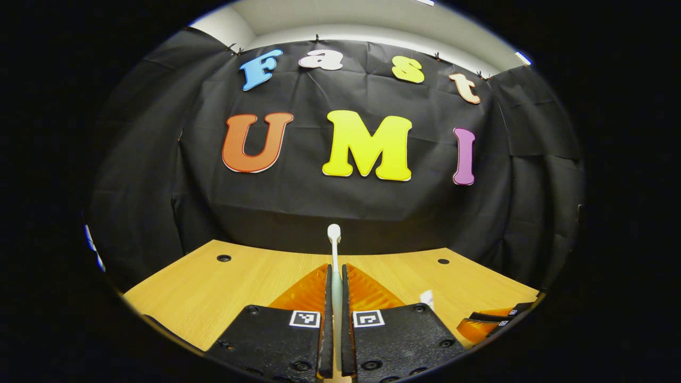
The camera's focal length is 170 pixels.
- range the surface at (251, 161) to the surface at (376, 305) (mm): 641
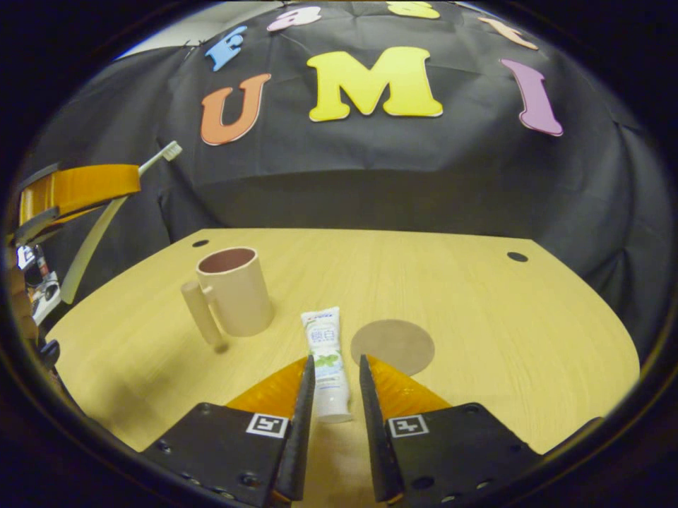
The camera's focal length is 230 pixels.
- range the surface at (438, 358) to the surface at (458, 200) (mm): 443
